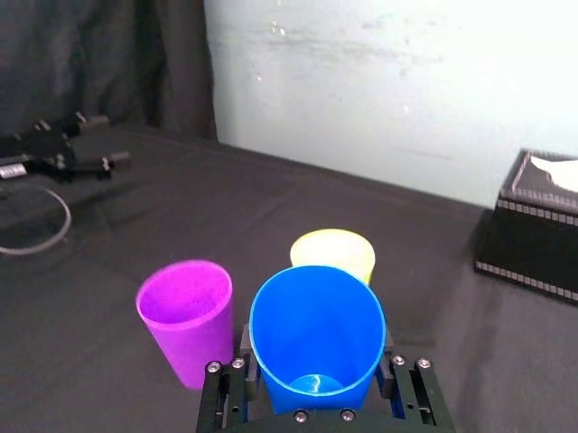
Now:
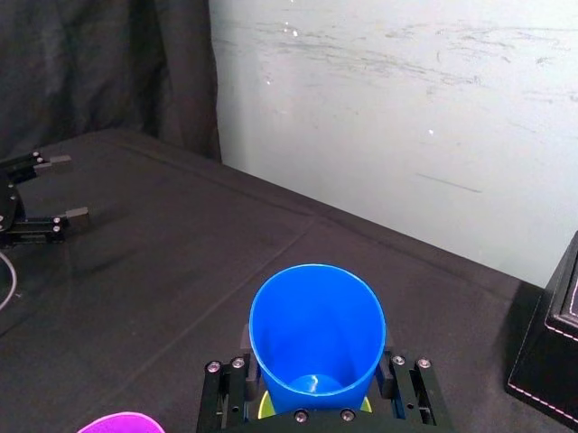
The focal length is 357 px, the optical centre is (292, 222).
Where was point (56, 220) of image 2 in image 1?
[104, 160]
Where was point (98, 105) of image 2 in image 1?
[106, 100]
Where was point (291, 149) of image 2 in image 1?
[282, 137]
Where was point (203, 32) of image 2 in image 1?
[200, 33]
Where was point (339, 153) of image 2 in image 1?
[326, 137]
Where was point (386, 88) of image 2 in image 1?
[365, 73]
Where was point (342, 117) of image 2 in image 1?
[328, 103]
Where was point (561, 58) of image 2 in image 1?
[506, 35]
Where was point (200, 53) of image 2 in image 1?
[197, 52]
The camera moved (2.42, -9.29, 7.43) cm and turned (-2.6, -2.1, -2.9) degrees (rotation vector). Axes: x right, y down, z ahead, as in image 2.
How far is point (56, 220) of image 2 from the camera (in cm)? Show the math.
In image 1: (104, 160)
Lens distortion: small
Without the rotation = (104, 160) rotated by (2.6, 2.1, 2.9) degrees = (122, 135)
Shift in y = 135 - 220 = -85 px
Pixels from centre = 135 - 222 = -87 px
Depth = (focal length · move down - pixels from centre · move ahead) / shift = (357 · (-9.29) - (-87) · 7.43) / (-85) = (-3316.53 - (-646.41)) / (-85) = -2670.12 / (-85) = 31.4 cm
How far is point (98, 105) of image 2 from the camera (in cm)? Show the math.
In image 1: (106, 100)
Lens distortion: small
Without the rotation = (106, 100) rotated by (2.6, 2.1, 2.9) degrees = (126, 75)
Shift in y = 75 - 105 = -30 px
Pixels from centre = 75 - 222 = -147 px
Depth = (focal length · move down - pixels from centre · move ahead) / shift = (357 · (-9.29) - (-147) · 7.43) / (-30) = (-3316.53 - (-1092.21)) / (-30) = -2224.32 / (-30) = 74.1 cm
